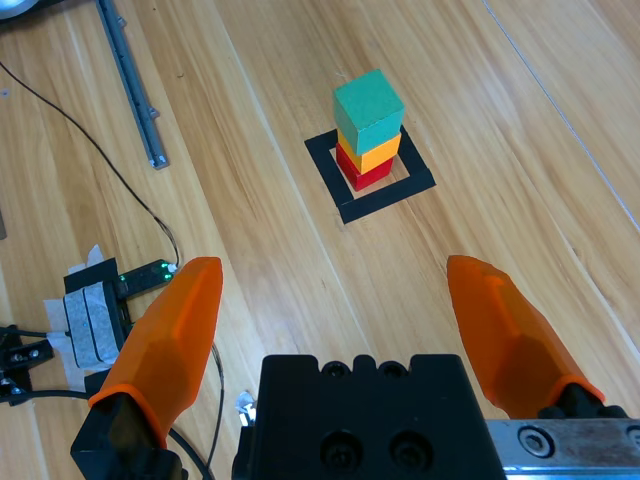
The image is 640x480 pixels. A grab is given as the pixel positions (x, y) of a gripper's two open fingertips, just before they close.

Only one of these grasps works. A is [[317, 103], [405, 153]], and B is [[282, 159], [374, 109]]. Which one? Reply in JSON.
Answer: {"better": "A", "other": "finger_hits_object"}

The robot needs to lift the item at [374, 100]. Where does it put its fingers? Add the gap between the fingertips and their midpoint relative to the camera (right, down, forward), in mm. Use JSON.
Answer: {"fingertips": [[319, 144], [412, 99]], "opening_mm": 86, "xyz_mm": [38, -103, 321]}

